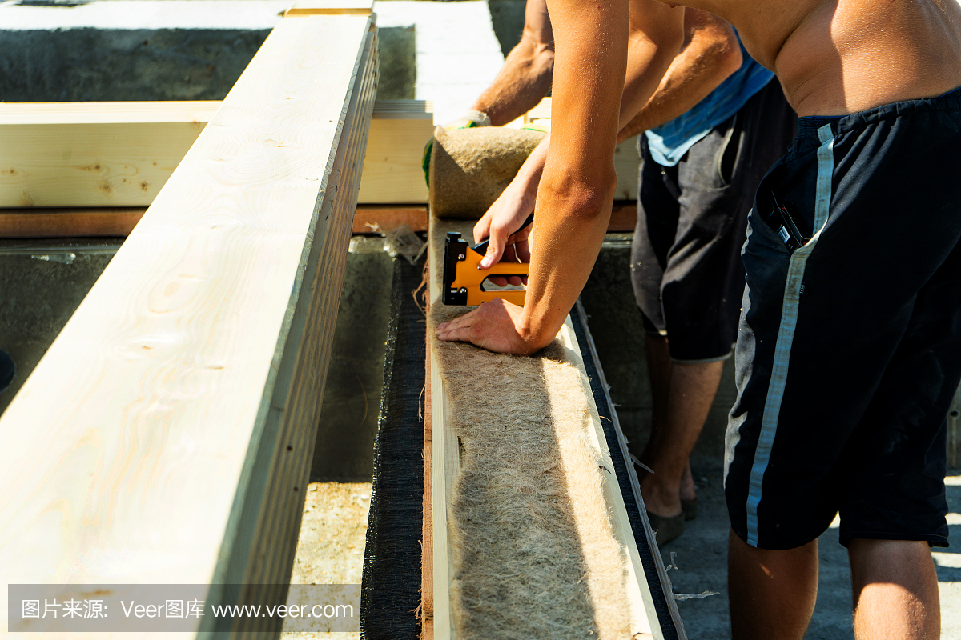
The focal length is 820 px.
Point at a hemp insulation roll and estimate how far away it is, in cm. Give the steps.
Location: (475, 167)
Endpoints: (431, 202), (527, 130)
Size in the image = √((527 - 431)² + (202 - 130)²) = 120 px
Real size ≈ 23.3 cm
Distance from the camera = focal length × real size / size in the image = 820 × 23.3 / 120 = 159.2 cm
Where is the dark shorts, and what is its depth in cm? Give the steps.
Location: (703, 229)
Endpoints: (671, 355), (769, 82)
Size in the image = √((769 - 671)² + (355 - 82)²) = 290 px
Real size ≈ 59.0 cm
Distance from the camera = focal length × real size / size in the image = 820 × 59.0 / 290 = 166.8 cm
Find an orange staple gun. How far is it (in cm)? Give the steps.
Location: (472, 275)
Endpoints: (444, 269), (525, 274)
Size in the image = √((525 - 444)² + (274 - 269)²) = 81 px
Real size ≈ 13.5 cm
Distance from the camera = focal length × real size / size in the image = 820 × 13.5 / 81 = 136.7 cm
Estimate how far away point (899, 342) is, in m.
1.090
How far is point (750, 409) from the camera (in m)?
1.162
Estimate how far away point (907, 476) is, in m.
1.115
